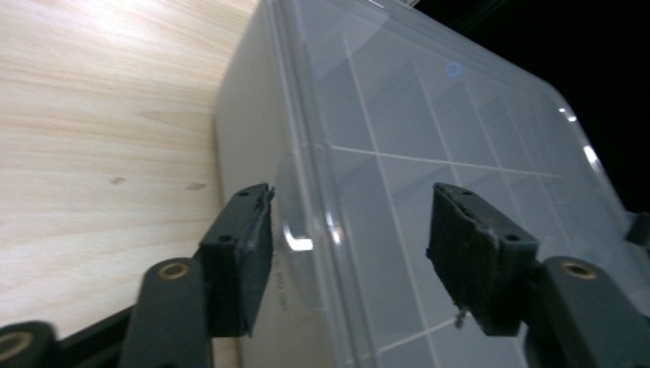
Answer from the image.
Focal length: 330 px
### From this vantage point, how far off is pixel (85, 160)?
0.139 m

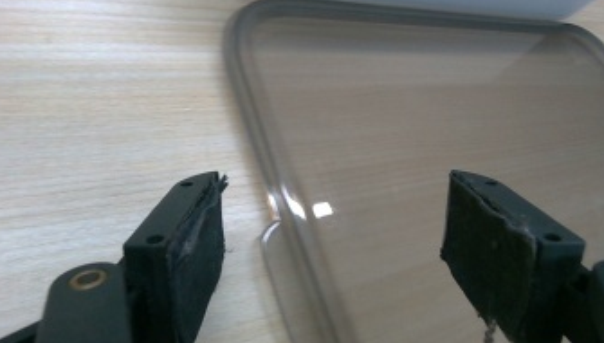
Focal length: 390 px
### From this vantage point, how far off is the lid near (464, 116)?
0.202 m

